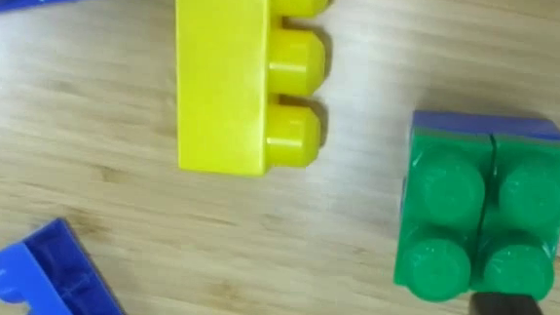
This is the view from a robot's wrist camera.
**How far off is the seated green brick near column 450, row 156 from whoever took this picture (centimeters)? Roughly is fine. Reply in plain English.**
Seen from the camera, the seated green brick near column 450, row 156 lies at a depth of 26 cm.

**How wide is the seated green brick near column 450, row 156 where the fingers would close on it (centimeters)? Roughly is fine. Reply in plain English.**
A grasp on the seated green brick near column 450, row 156 requires a jaw opening of about 3 cm.

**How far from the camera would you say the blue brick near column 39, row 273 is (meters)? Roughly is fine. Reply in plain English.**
In this image, the depth of the blue brick near column 39, row 273 is roughly 0.33 m.

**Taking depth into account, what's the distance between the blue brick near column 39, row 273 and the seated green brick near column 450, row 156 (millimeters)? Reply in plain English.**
A straight line from the blue brick near column 39, row 273 to the seated green brick near column 450, row 156 would be 200 mm long.

